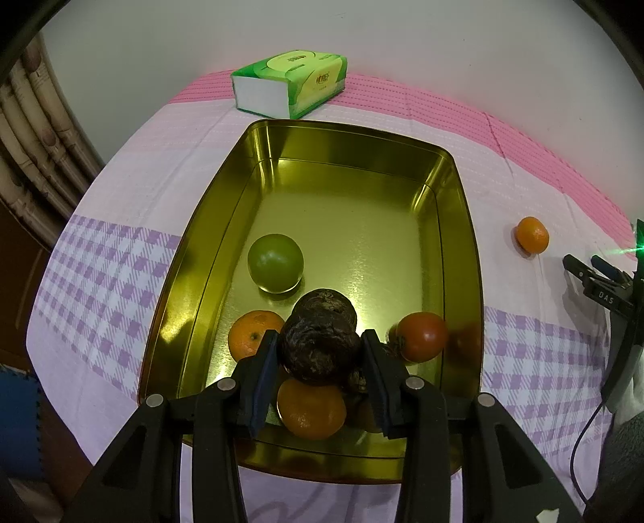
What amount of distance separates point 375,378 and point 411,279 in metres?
0.110

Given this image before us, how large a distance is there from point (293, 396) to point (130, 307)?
0.497 feet

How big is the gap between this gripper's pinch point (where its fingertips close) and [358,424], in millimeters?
64

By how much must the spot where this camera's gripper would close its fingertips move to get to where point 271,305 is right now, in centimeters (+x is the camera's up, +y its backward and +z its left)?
(1.3, -3.4, 3.3)

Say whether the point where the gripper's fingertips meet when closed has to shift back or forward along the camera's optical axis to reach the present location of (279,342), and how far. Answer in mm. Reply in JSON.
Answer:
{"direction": "back", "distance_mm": 21}

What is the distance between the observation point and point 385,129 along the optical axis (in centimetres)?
25.8

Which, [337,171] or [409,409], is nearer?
[409,409]

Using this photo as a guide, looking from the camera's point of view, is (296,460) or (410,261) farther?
(410,261)

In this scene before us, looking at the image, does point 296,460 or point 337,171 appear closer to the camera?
point 296,460

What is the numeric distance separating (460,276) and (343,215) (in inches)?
4.01

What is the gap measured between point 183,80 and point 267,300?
1.905 feet

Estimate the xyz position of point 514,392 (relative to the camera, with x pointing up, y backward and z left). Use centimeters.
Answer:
(-9.8, -13.9, -15.8)

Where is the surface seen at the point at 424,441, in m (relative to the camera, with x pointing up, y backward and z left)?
(-0.044, -0.050, -0.027)

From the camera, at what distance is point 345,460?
0.123 meters

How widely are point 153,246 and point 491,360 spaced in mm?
294

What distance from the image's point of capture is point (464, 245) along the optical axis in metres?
0.145

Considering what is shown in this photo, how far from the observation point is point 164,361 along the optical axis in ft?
0.383

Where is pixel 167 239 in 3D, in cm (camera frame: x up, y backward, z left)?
(2.8, -18.3, 13.1)

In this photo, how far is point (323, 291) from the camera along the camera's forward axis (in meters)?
0.151

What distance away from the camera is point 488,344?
0.156m

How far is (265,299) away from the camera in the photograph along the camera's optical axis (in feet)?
0.546

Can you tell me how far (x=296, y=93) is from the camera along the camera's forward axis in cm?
22.3

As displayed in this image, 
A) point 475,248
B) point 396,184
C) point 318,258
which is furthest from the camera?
point 396,184

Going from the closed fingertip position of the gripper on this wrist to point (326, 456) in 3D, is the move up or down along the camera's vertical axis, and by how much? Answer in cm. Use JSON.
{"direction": "down", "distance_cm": 7.9}

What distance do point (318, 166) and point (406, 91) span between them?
26.9 cm

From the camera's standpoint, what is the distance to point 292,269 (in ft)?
0.484

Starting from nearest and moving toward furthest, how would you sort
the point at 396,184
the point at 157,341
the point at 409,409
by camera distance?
the point at 409,409 → the point at 157,341 → the point at 396,184
